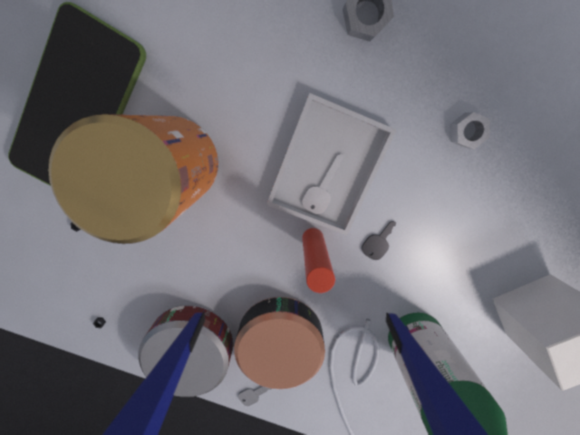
**Question:** I want to know how far the key at x=320, y=191 is from the camera. Give it in centimeters.
**Answer:** Its depth is about 29.0 cm.

**Question:** Guess how far the bottle at x=452, y=372 is from the lens. Give it in centimeters.
**Answer:** The depth is 25.3 cm.

**Question:** From where this photo was taken, how far away is the tray at x=316, y=156 (centimeters)?
**Answer:** Roughly 28.5 cm from the viewpoint.

**Question:** From the camera, how far is pixel x=117, y=84 (centimeters)?
**Answer:** Looks like 26.4 cm.

**Question:** farther from camera: the cylinder at x=317, y=261 than the can at x=130, y=173? (Y/N)
**Answer:** Y

**Question:** If I'm looking through this camera, how far away is pixel x=182, y=312 (centimeters)?
**Answer:** 31.4 cm from the camera.

**Question:** How far is pixel x=207, y=261 away from the tray at x=316, y=156 (centimeters)?
**Answer:** Best guess: 14.2 cm.

**Question:** depth from camera for pixel x=541, y=212
Give it in centimeters.
**Answer:** Close to 30.2 cm.

